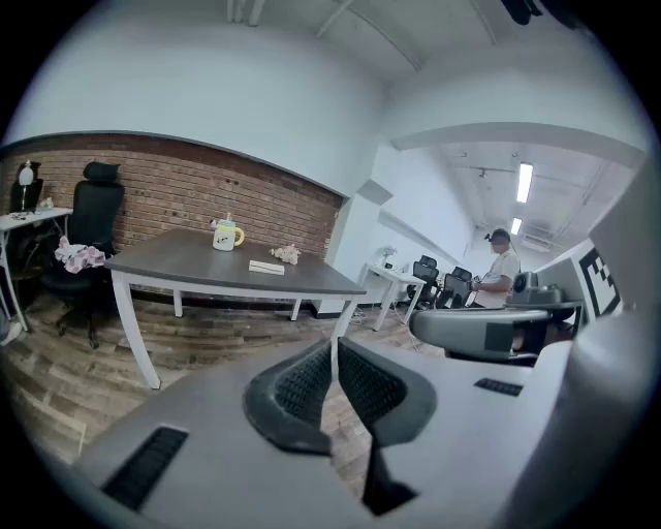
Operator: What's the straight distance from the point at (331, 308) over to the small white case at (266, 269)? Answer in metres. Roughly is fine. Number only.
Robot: 1.2
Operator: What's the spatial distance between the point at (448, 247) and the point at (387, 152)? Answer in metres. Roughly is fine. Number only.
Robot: 3.1
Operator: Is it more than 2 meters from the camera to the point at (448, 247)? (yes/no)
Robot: Yes
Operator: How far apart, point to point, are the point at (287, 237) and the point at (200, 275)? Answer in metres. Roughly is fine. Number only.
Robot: 1.1
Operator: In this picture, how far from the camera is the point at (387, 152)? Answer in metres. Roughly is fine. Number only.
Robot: 1.3
